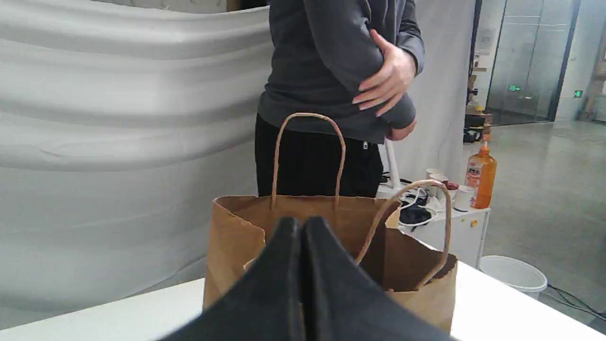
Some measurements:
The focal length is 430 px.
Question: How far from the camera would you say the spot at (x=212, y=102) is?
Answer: Roughly 119.9 centimetres from the viewpoint.

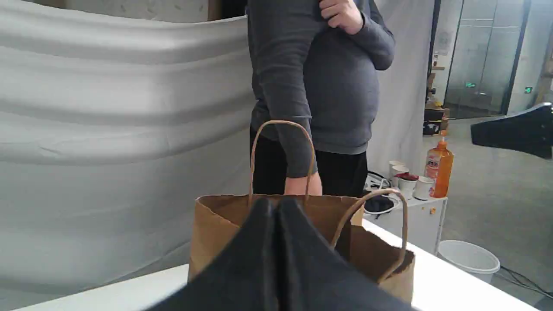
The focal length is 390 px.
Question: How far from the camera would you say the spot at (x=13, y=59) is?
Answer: Roughly 93.8 centimetres from the viewpoint.

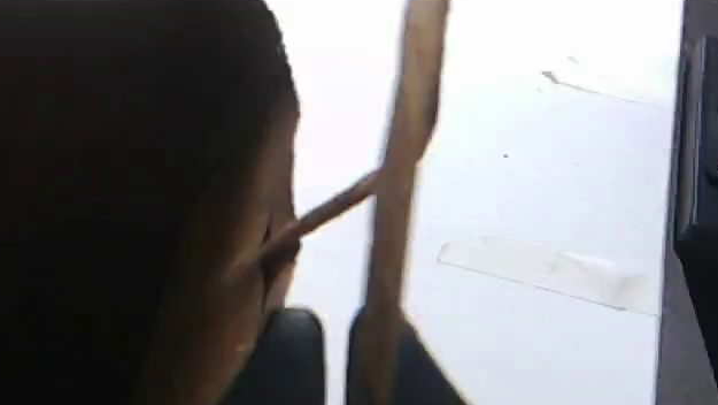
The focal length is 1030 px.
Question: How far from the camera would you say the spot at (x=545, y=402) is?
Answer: Roughly 44.5 centimetres from the viewpoint.

